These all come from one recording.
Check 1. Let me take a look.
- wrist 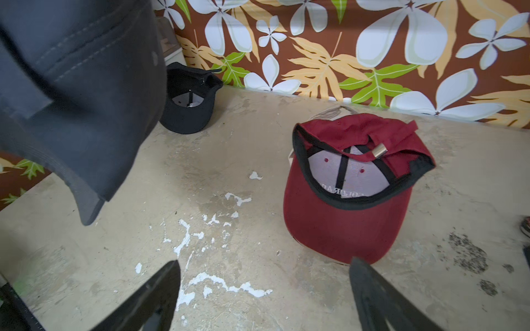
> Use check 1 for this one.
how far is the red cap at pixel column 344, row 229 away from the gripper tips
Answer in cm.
Roughly 23.1 centimeters
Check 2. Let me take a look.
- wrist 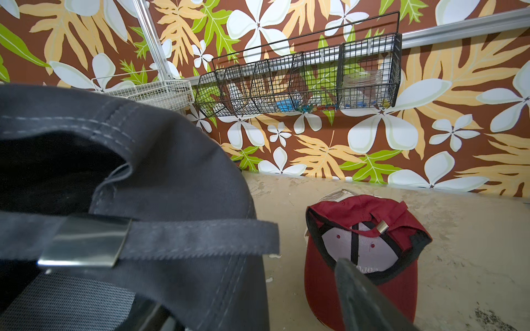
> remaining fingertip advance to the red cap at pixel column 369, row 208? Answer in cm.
Roughly 25.8 centimeters
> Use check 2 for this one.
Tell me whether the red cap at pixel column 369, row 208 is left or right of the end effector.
Right
